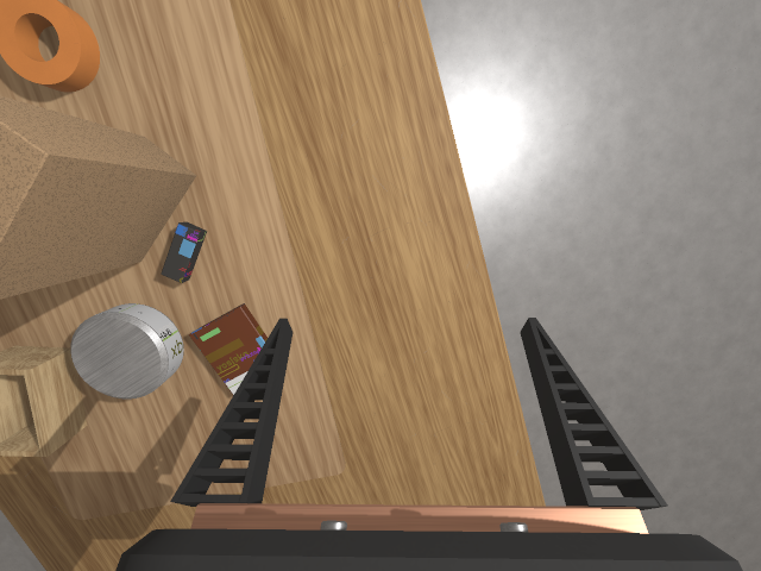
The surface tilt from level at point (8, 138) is 1°.
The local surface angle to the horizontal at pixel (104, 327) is 0°.
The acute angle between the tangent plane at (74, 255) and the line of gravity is 0°.
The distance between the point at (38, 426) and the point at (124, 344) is 11 cm.
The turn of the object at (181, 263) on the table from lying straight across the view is 64°.
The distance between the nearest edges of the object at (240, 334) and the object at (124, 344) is 1 cm.
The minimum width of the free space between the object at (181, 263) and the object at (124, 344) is 4 cm.
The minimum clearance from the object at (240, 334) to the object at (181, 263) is 4 cm.
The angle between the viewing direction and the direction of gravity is 14°.
